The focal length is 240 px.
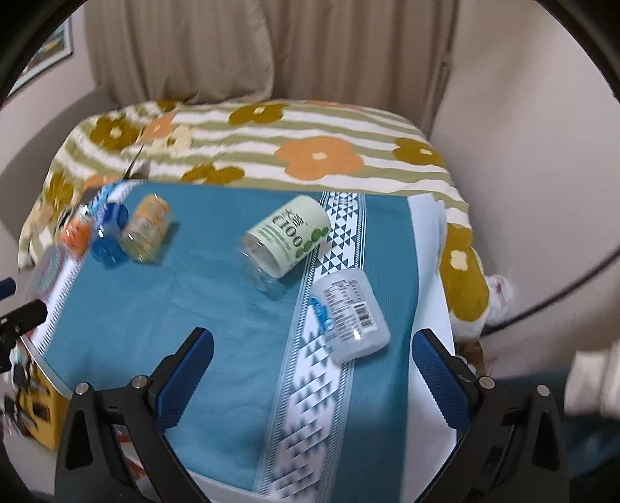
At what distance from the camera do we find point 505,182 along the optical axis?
556mm

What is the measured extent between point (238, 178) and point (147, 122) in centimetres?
97.2

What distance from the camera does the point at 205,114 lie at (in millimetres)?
925

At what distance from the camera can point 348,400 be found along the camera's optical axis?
0.205 metres

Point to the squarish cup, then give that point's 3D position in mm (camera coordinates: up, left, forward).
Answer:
(349, 313), at (-43, -33, 198)

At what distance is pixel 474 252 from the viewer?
470 mm

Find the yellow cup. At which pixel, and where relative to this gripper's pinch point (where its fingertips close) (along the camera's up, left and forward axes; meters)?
[147,228], offset (0.083, 0.214, 0.127)

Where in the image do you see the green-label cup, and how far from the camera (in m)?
(287,236), 0.241 m

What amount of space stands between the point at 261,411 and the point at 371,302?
149 mm

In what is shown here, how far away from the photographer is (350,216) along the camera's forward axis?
0.338 m

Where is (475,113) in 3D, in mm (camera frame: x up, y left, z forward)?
(618, -677, 649)

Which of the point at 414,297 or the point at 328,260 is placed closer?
the point at 414,297

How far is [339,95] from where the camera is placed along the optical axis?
43.24 inches

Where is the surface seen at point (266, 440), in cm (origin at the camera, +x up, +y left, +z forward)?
(-17.0, 4.2, 18.0)

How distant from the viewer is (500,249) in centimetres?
59.7

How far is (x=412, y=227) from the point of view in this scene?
0.331 m

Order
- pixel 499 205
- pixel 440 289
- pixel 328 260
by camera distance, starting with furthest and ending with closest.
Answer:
pixel 499 205 → pixel 328 260 → pixel 440 289

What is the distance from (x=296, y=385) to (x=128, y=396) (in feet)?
0.600

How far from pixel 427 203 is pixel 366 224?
11.4 cm

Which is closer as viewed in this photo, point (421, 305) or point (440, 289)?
point (440, 289)
